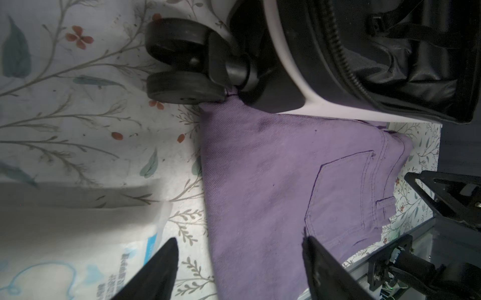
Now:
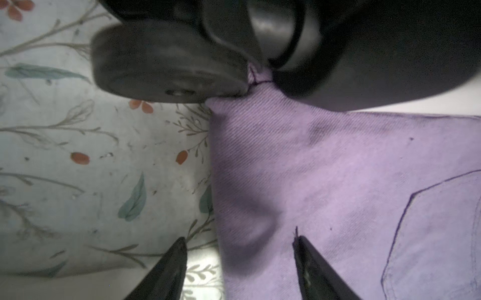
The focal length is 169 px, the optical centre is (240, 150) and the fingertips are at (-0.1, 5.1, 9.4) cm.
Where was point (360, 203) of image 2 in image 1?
[290, 169]
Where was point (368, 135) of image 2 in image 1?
[291, 127]
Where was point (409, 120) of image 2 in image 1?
[314, 120]
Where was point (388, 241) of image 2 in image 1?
[308, 194]
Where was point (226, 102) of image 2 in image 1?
[212, 105]
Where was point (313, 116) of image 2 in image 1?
[261, 115]
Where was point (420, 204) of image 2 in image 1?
[326, 172]
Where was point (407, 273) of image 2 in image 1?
[320, 215]
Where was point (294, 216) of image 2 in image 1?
[251, 176]
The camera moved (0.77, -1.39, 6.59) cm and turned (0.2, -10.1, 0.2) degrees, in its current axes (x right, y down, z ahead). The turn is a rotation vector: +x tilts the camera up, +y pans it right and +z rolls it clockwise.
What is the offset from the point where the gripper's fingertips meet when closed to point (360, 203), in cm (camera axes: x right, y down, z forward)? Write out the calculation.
Same point in image 1: (290, 169)
Lens distortion: small
Without the rotation = (290, 169) rotated by (-0.2, 10.1, -0.2) degrees = (325, 171)
Shift in x = 325 - 360 = -35 px
Pixels from centre = 325 - 240 = 85 px
Depth = (focal length × move right - pixels from centre × move ahead) / shift = (169 × 0.77 - 85 × 6.59) / (-35) = (130.13 - 560.15) / (-35) = -430.02 / (-35) = 12.3 cm
Right of the camera ≈ 8.7 cm
Down from the camera ≈ 3.6 cm
Offset = (right, down, depth) - fingertips = (8.7, 3.6, 12.3) - (-0.1, 5.1, 9.4) = (8.8, -1.5, 2.9) cm
Between the fingers? no
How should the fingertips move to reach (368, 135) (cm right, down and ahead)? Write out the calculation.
Same point in image 1: (291, 127)
Lens distortion: small
Without the rotation = (291, 127) rotated by (-0.2, 10.1, -0.2) degrees = (326, 126)
Shift in x = 326 - 368 = -42 px
Pixels from centre = 326 - 240 = 86 px
Depth = (focal length × move right - pixels from centre × move ahead) / shift = (169 × 0.77 - 86 × 6.59) / (-42) = (130.13 - 566.74) / (-42) = -436.61 / (-42) = 10.4 cm
Right of the camera = (x - centre x) × depth / focal length = (368 - 240) × 10.4 / 169 = 7.9 cm
Down from the camera = (y - centre y) × depth / focal length = (135 - 150) × 10.4 / 169 = -0.9 cm
Offset = (right, down, depth) - fingertips = (7.9, -0.9, 10.4) - (-0.1, 5.1, 9.4) = (8.0, -6.0, 1.0) cm
Between the fingers? no
